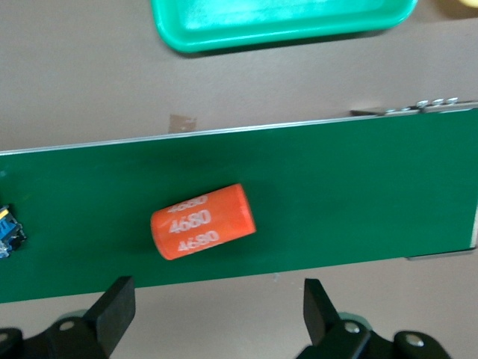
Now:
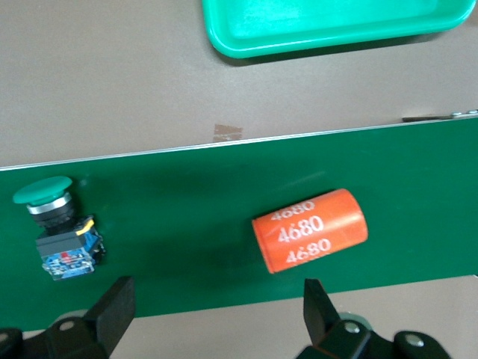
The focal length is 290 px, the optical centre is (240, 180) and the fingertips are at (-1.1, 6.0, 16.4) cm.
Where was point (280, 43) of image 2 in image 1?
[227, 37]
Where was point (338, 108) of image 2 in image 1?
[288, 101]
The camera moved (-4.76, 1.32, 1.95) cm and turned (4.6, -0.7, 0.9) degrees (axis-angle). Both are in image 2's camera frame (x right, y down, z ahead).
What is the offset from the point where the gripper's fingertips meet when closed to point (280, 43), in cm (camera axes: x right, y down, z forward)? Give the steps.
Same point in image 1: (227, 37)
Lens distortion: small
Corrected for the turn = (227, 37) rotated by (-4.6, 0.7, -0.9) degrees = (229, 65)
Parallax in x = 229 - 280 = -51 px
Pixels from centre = 229 - 240 = -11 px
Depth = (focal length · move right - pixels from centre · move ahead) / parallax = (290 · (-4.76) - (-11) · 1.95) / (-51) = (-1380.4 - (-21.45)) / (-51) = -1358.95 / (-51) = 26.6 cm
Right of the camera ≈ 3.7 cm
Down from the camera ≈ -12.8 cm
Offset = (right, down, depth) - fingertips = (3.7, -12.8, 26.6) - (-1.1, 6.0, 16.4) = (4.8, -18.8, 10.2) cm
Would closing now pinch that exact spot? no
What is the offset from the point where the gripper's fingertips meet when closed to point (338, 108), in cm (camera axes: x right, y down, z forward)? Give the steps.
Same point in image 1: (288, 101)
Lens distortion: small
Corrected for the turn = (288, 101) rotated by (-4.6, 0.7, -0.9) degrees = (290, 125)
Parallax in x = 290 - 338 = -48 px
Pixels from centre = 290 - 240 = 50 px
Depth = (focal length · move right - pixels from centre · move ahead) / parallax = (290 · (-4.76) - 50 · 1.95) / (-48) = (-1380.4 - 97.5) / (-48) = -1477.9 / (-48) = 30.8 cm
Right of the camera = (x - centre x) · depth / focal length = (338 - 240) · 30.8 / 290 = 10.4 cm
Down from the camera = (y - centre y) · depth / focal length = (108 - 180) · 30.8 / 290 = -7.6 cm
Offset = (right, down, depth) - fingertips = (10.4, -7.6, 30.8) - (-1.1, 6.0, 16.4) = (11.5, -13.6, 14.4) cm
Would closing now pinch that exact spot? no
